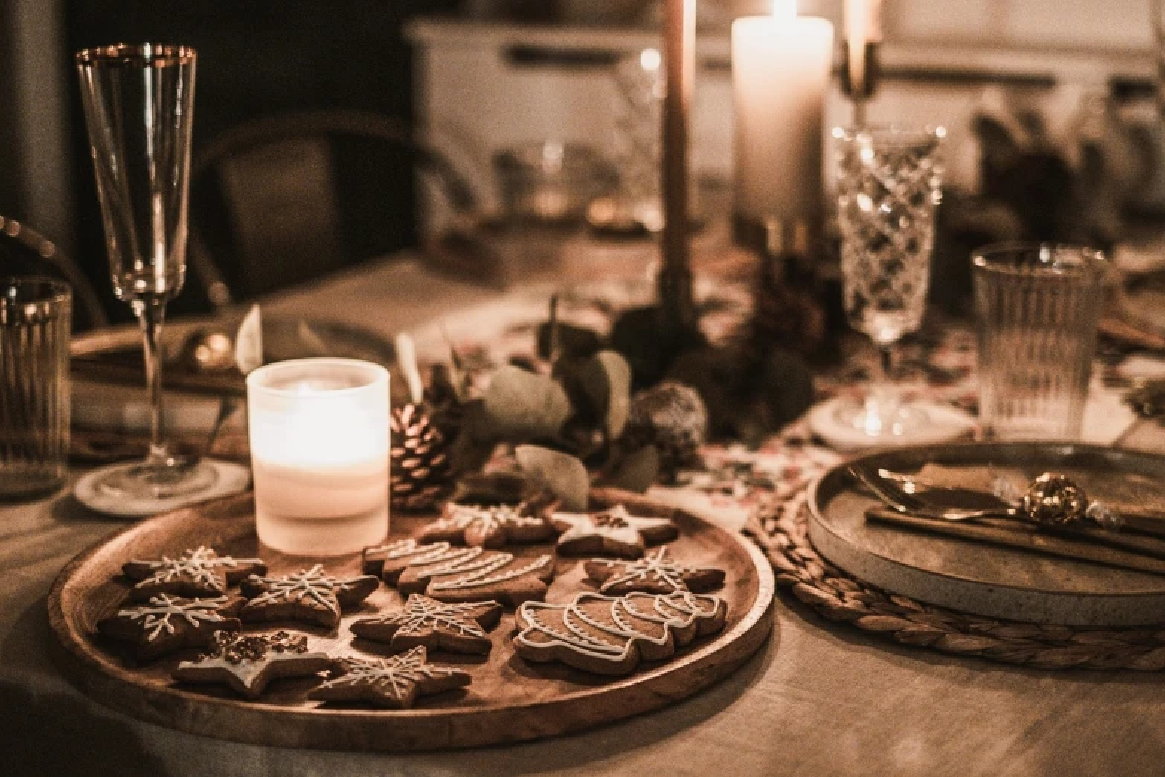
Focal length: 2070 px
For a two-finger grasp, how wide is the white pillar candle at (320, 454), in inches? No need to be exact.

3 in

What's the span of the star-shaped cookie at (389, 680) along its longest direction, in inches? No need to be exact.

3 in

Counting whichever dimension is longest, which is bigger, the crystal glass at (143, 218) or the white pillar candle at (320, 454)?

The crystal glass

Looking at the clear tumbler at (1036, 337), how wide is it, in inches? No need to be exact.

3 in

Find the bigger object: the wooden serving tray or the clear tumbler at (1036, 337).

The wooden serving tray

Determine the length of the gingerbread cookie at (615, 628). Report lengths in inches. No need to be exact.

4 in

